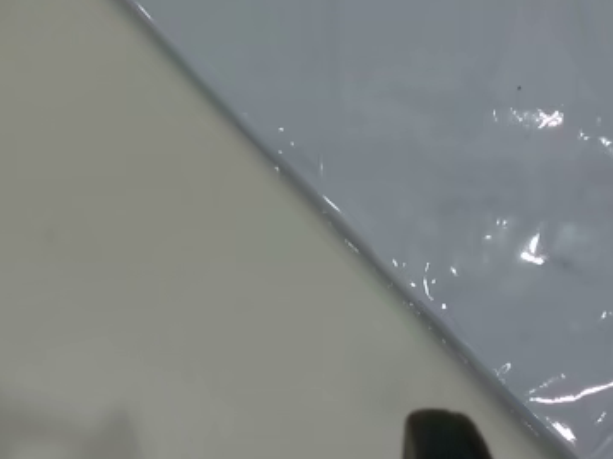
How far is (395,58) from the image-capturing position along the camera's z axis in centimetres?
44.0

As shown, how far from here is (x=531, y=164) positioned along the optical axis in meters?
0.445

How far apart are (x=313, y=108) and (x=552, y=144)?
10.4 centimetres

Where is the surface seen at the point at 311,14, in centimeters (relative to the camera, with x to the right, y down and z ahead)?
(0.2, -8.9, 43.4)

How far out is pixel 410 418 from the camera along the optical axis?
41.6cm

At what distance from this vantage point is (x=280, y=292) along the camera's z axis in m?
0.410

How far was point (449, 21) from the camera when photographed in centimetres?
45.0

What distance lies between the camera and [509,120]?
0.447 m

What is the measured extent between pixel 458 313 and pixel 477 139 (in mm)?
74

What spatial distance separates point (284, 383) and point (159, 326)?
53 mm

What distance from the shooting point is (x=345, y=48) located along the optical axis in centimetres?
43.5

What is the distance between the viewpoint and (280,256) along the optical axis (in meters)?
0.413

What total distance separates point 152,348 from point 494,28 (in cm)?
20.1

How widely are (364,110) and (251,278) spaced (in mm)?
85

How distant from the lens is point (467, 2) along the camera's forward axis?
454 mm

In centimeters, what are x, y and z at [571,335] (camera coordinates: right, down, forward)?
(10.7, 4.3, 43.3)

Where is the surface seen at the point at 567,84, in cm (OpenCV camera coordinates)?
(11.1, -6.2, 45.9)

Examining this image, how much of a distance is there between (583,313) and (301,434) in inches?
5.03
